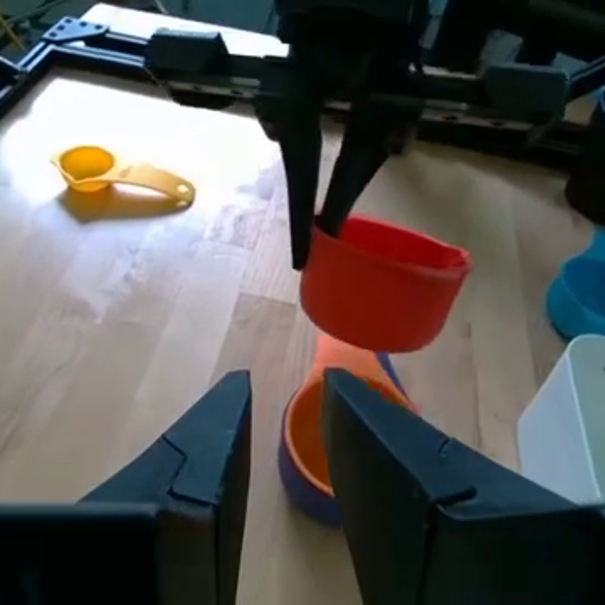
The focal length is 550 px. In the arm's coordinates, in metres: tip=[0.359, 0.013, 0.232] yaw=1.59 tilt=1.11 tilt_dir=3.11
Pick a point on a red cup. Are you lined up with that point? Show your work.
Red cup: pixel (385, 274)
Going straight down, the gripper lands: below the picture
Offset right in the picture ≈ 0.058 m
Offset up in the picture ≈ 0.106 m
Picture right, in the arm's axes = (cos(yaw), sin(yaw)) = (cos(1.59), sin(1.59)) = (-0.019, 1.000)
Picture up, in the arm's axes = (-sin(yaw), cos(yaw)) = (-1.000, -0.019)
Move = offset right × picture right + offset up × picture up = 0.058 × (-0.019, 1.000) + 0.106 × (-1.000, -0.019) = (-0.107, 0.056) m
Goal = tip + move = (0.359, 0.013) + (-0.107, 0.056) = (0.252, 0.069) m
Distance to move = √((-0.107)² + 0.056²) = 0.121 m
Lined up (within 0.02 m)? 0.121 ≥ 0.02, so no
